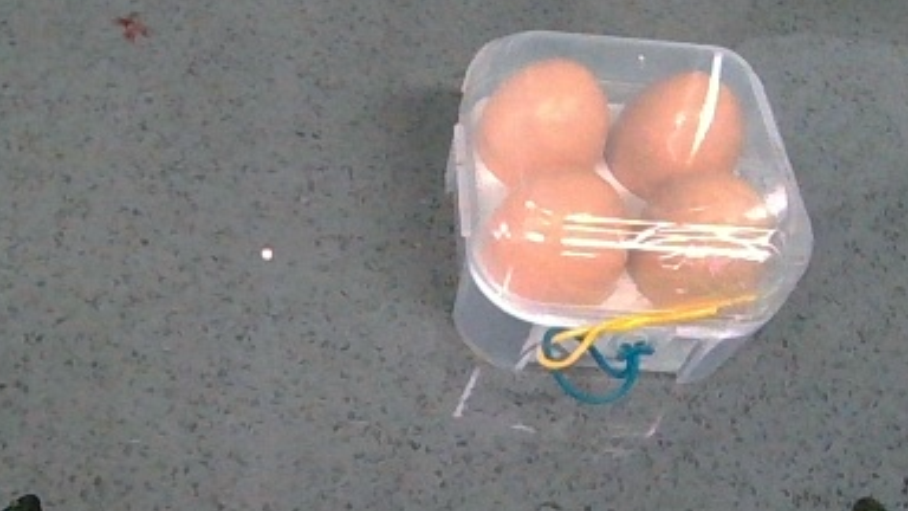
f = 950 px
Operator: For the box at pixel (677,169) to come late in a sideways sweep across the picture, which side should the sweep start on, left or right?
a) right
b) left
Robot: b) left
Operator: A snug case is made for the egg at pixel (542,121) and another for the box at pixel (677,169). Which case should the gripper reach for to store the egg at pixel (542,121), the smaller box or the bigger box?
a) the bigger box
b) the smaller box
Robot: b) the smaller box
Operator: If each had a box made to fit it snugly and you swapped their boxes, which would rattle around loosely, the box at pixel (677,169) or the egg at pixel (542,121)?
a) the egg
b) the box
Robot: a) the egg
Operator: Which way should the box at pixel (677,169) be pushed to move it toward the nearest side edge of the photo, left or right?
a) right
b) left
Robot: a) right
